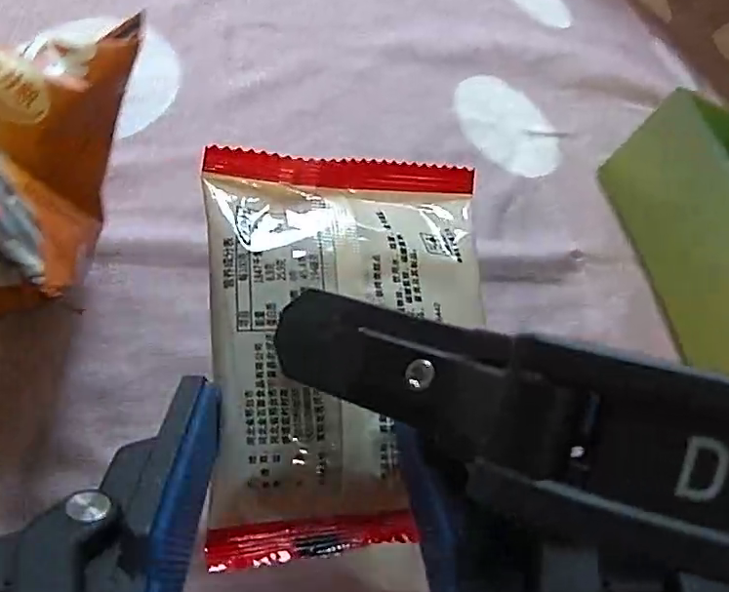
Compute the norm of the vector from the white packet seen at (349, 245) to the green cardboard box seen at (698, 232). Report lengths in metres. No need to be exact. Leave out the unit.
0.21
Would you say the green cardboard box seen at (698, 232) is behind the white packet seen at (349, 245), depth-wise, from the camera's view? (yes/no)
yes
Which is closest to the camera between the spot at pixel (373, 319) and the spot at pixel (475, 552)?
spot at pixel (475, 552)
